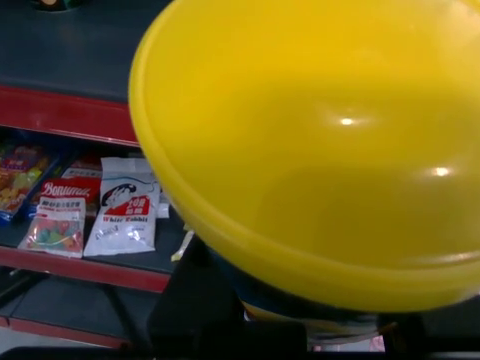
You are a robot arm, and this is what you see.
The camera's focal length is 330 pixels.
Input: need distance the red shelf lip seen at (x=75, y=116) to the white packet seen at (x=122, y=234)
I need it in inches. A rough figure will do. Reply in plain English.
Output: The white packet seen at (x=122, y=234) lies at a distance from the red shelf lip seen at (x=75, y=116) of about 15 inches.
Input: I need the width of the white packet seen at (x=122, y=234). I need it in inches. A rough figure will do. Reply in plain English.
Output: The white packet seen at (x=122, y=234) has a width of 4 inches.
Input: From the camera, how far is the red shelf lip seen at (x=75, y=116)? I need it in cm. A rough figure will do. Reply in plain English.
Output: The range from the camera to the red shelf lip seen at (x=75, y=116) is 32 centimeters.
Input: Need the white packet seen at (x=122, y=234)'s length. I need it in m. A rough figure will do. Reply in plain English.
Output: In the real world, the longest dimension of the white packet seen at (x=122, y=234) is about 0.21 meters.
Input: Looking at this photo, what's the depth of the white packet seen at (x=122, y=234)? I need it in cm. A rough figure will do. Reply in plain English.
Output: The depth of the white packet seen at (x=122, y=234) is 65 centimeters.
